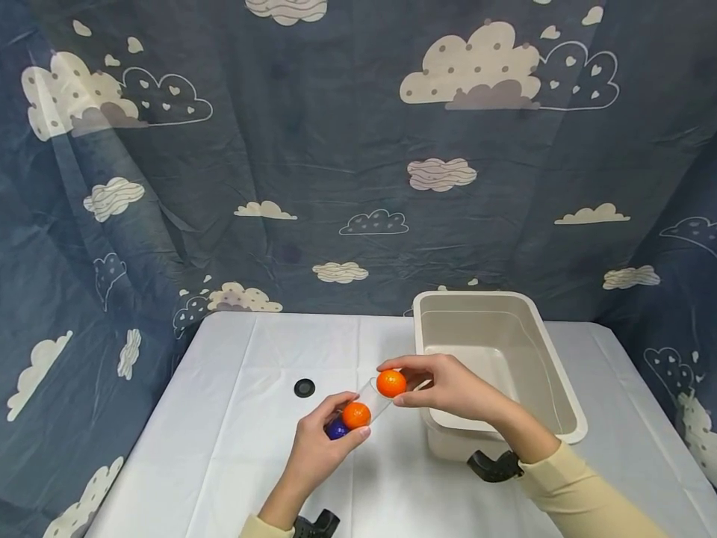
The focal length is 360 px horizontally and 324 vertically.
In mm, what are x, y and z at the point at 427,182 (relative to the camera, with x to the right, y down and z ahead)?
(123, -173, 659)

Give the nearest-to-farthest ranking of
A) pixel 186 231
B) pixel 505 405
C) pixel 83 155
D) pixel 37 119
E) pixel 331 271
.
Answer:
pixel 505 405, pixel 37 119, pixel 83 155, pixel 186 231, pixel 331 271

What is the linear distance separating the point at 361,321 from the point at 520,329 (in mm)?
365

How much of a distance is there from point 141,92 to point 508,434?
28.81 inches

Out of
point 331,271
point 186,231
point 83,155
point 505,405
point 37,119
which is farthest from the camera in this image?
point 331,271

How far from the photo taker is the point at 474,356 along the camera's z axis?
79.8 centimetres

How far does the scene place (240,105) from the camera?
1.917 feet

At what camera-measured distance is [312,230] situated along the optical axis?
74.0cm

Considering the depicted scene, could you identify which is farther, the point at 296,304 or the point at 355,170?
the point at 296,304

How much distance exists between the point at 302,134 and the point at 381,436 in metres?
0.615

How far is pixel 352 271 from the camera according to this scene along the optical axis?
32.24 inches

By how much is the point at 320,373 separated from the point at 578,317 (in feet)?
2.004

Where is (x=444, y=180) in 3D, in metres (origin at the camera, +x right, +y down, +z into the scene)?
(0.152, -0.176, 0.652)

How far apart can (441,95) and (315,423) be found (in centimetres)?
56.3

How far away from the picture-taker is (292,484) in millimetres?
449

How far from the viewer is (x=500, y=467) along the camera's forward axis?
0.441 metres

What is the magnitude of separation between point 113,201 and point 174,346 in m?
0.399

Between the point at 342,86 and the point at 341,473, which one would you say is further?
the point at 341,473

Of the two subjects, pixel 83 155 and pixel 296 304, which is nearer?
pixel 83 155

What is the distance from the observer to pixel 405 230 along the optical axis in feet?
2.426

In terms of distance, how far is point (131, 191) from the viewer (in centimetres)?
64.8

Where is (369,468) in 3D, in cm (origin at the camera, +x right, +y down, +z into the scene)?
(1.8, 38.3, 62.6)

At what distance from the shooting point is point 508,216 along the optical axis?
68.6 cm
